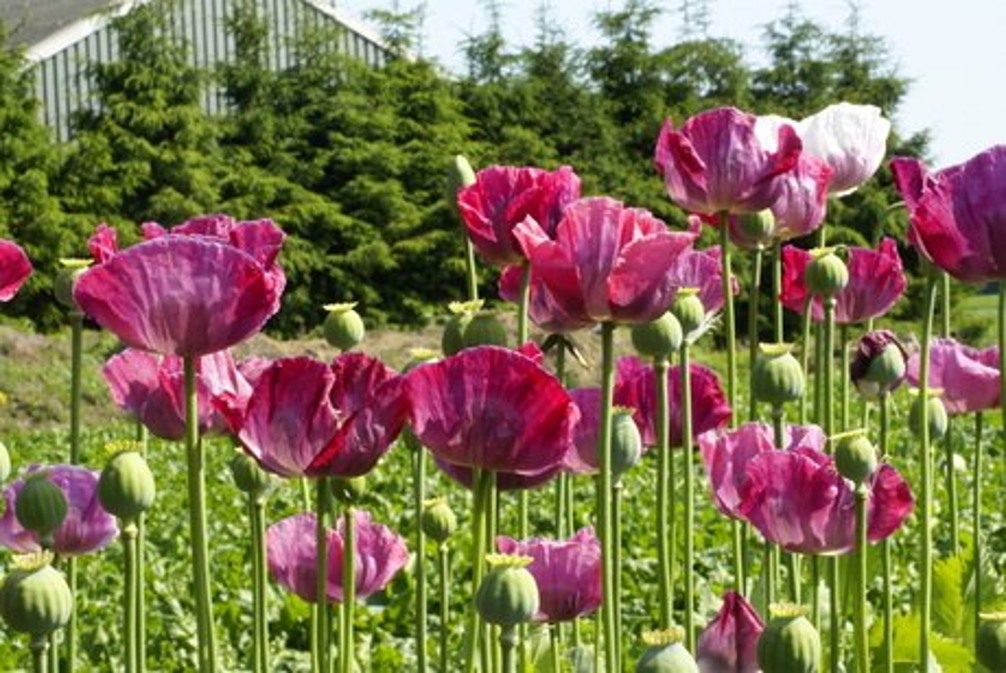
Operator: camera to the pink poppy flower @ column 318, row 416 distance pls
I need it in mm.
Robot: Looks like 1207 millimetres.
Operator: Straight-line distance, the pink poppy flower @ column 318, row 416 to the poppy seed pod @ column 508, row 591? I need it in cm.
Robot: It comes to 15.0 centimetres.
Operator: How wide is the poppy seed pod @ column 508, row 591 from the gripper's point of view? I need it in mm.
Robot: roughly 30 millimetres
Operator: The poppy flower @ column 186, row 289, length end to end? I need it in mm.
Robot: About 108 millimetres, I think.
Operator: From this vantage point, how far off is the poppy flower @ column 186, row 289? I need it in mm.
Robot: About 1176 millimetres from the camera.
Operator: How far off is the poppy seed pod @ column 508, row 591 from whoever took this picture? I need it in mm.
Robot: It's about 1147 millimetres away.
